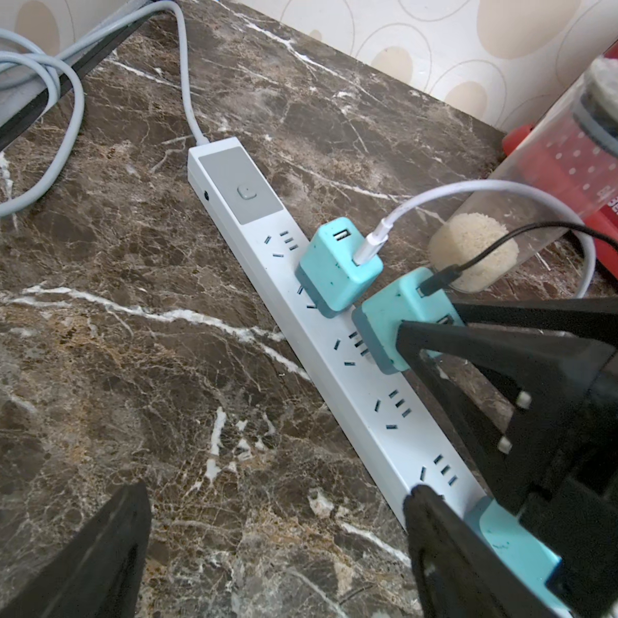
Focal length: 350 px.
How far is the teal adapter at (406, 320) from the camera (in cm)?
17.9
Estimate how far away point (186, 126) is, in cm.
31.6
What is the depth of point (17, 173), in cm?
25.4
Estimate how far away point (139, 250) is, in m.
0.251
